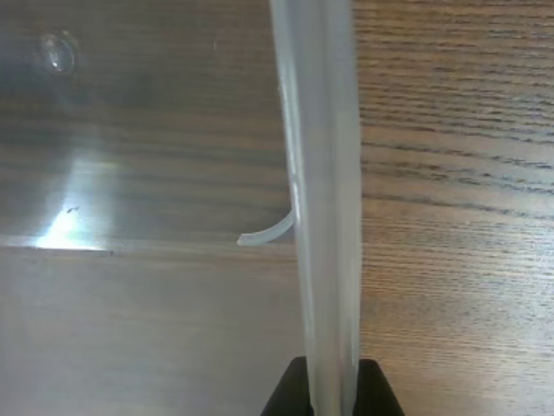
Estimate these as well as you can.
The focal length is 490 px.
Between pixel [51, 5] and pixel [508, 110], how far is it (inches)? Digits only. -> 5.7
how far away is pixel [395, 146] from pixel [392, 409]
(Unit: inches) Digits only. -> 4.1
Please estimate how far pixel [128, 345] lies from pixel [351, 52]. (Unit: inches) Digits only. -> 7.1
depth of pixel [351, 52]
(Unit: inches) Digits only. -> 5.6
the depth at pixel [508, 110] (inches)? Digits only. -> 5.7
